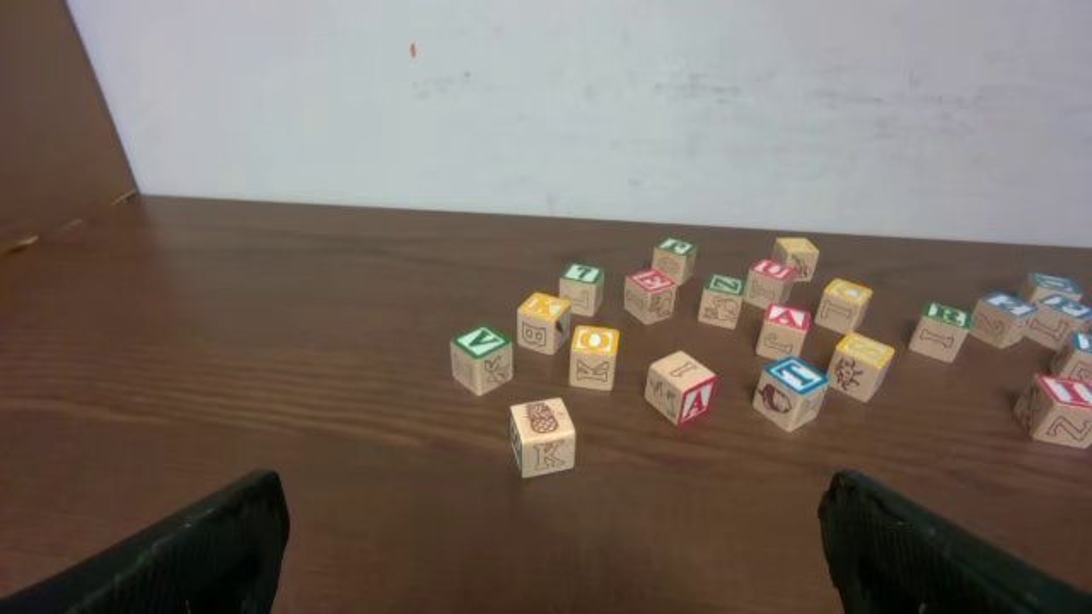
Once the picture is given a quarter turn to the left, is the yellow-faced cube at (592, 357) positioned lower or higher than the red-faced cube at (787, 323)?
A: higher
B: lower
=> B
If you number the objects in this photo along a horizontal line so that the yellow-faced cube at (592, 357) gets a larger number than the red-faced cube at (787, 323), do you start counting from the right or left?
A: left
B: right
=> B
